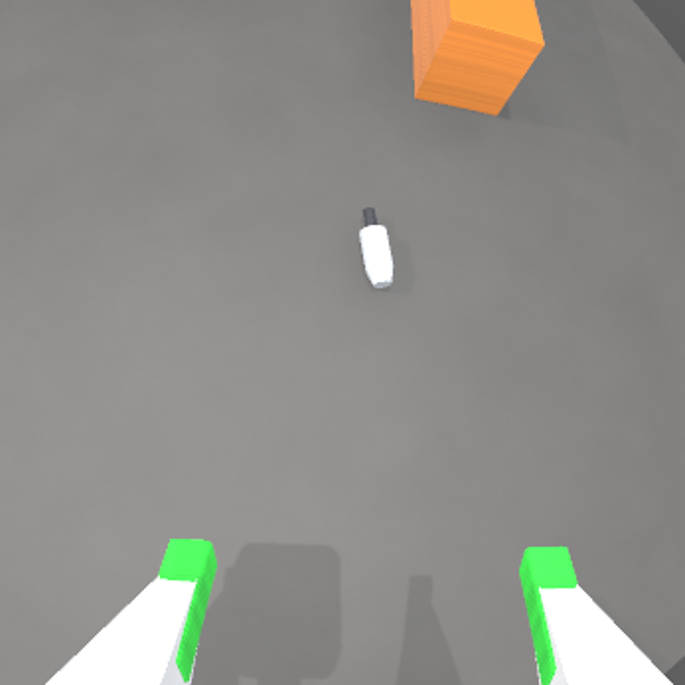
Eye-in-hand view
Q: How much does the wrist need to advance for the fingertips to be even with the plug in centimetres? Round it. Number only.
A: 15
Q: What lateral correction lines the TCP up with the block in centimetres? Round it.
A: right by 4
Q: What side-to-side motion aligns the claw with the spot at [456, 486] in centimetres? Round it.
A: right by 3
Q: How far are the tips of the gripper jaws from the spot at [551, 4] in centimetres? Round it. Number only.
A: 38
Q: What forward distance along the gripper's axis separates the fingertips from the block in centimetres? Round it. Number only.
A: 20
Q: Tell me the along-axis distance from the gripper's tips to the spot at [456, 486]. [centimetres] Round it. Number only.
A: 10
